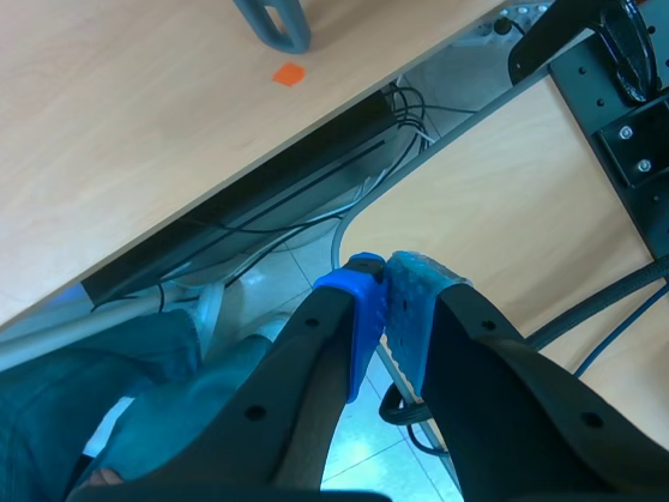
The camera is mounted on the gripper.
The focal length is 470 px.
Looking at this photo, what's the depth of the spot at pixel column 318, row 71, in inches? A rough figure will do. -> About 17in.
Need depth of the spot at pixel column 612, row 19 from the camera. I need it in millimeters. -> About 353mm.
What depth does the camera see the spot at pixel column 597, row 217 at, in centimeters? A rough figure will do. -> About 39cm.
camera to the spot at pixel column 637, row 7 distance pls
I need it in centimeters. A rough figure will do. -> About 34cm.
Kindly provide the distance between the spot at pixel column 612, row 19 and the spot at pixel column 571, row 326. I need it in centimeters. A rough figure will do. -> About 24cm.
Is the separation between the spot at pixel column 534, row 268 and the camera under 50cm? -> Yep.
